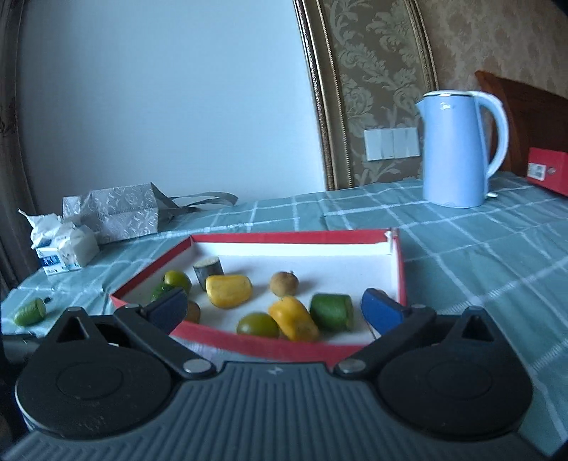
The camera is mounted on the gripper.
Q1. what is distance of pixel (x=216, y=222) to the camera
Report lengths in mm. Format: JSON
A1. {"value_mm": 577}

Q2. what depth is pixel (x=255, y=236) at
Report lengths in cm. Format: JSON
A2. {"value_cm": 39.1}

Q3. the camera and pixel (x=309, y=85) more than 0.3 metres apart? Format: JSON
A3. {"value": true}

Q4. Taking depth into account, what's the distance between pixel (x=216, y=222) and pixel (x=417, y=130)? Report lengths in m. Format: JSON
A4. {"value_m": 0.634}

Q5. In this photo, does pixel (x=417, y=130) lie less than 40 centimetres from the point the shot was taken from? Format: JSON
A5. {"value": false}

